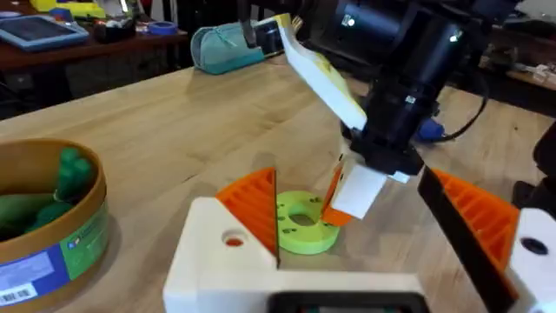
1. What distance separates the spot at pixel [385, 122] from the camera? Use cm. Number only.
27.1
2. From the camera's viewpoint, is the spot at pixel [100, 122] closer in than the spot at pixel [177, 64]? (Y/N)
Y
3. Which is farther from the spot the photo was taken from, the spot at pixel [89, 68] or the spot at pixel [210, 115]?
spot at pixel [89, 68]
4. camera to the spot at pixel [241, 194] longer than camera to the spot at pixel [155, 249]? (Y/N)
N
